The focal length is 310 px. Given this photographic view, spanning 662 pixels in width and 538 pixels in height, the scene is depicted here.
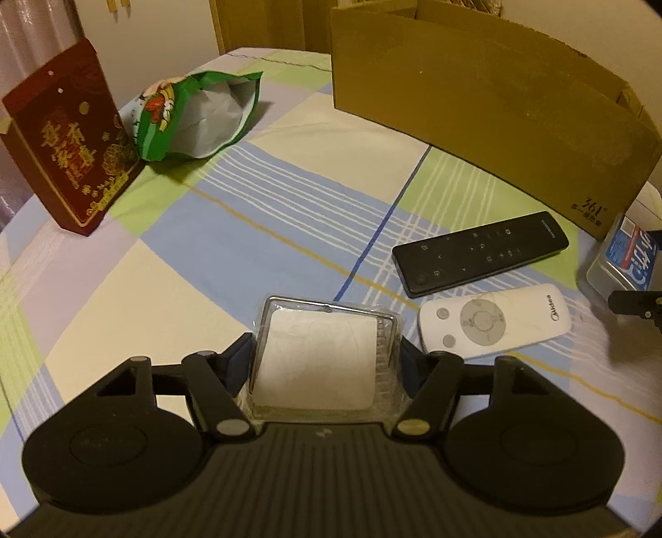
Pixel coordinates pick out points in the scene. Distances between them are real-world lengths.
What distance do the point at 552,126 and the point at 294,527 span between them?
0.274m

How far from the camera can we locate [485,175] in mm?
251

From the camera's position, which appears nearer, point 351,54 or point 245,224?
point 245,224

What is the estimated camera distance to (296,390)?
0.118 meters

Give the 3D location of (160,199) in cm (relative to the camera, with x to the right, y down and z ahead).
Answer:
(-14.9, -5.9, 24.9)

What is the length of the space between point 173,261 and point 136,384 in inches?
6.13

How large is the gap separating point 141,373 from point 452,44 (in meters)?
0.278

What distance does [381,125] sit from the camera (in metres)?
0.298

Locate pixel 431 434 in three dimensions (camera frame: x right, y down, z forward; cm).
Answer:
(2.3, 3.7, 5.7)

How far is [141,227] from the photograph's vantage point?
0.231 metres

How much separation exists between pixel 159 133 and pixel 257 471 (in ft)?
0.923

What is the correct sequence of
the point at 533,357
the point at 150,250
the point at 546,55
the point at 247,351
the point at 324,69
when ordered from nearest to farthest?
the point at 247,351, the point at 533,357, the point at 150,250, the point at 546,55, the point at 324,69

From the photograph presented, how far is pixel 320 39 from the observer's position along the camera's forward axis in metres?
0.730

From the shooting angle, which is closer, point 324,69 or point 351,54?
point 351,54

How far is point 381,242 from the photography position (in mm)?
213

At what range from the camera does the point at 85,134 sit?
0.191m

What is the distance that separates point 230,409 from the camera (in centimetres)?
6.7

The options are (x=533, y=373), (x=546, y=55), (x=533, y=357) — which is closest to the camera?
(x=533, y=373)

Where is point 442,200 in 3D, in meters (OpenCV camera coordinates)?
(0.096, -0.052, 0.234)

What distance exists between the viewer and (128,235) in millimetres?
227

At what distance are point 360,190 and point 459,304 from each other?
12.3 centimetres

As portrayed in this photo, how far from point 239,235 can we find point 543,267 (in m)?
0.233
